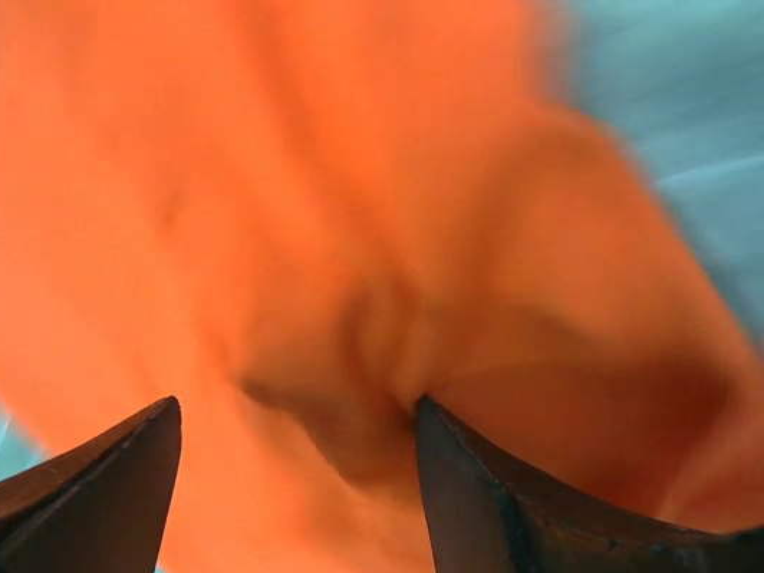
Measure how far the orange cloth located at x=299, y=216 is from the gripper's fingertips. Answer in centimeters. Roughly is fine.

5

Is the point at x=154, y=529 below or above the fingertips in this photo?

below

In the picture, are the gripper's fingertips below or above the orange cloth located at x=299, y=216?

below

